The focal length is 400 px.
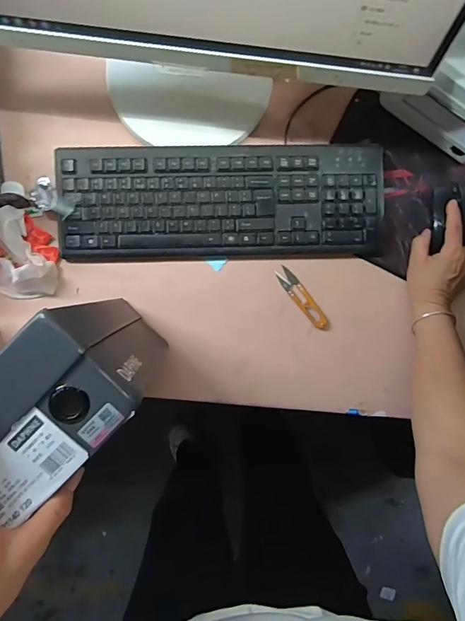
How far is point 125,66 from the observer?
1.850 ft

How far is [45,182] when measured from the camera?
54.4 cm

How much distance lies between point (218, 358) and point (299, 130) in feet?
1.126

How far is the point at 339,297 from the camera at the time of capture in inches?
22.76

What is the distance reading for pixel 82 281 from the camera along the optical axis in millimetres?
561

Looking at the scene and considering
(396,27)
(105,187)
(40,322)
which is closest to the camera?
(40,322)

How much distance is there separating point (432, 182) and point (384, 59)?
204 mm

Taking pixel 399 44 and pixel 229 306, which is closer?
pixel 399 44

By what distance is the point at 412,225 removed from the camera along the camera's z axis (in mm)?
575

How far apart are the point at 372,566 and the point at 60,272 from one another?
4.193 ft

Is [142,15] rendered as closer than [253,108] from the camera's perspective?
Yes

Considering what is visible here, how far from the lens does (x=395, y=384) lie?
0.573 m

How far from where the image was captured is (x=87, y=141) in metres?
0.553

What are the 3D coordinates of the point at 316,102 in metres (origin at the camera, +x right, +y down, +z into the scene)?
(0.118, -0.291, 0.567)

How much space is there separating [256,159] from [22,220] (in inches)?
12.79

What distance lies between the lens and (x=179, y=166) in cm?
54.4

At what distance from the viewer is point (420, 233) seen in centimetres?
57.0

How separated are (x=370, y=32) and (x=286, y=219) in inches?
8.72

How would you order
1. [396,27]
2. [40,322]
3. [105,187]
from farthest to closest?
[105,187] > [396,27] > [40,322]

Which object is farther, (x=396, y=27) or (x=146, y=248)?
(x=146, y=248)

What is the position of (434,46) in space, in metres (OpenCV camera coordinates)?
(0.210, -0.274, 0.420)

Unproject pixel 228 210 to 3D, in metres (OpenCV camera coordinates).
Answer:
(-0.005, -0.135, 0.547)

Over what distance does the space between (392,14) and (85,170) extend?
394 mm
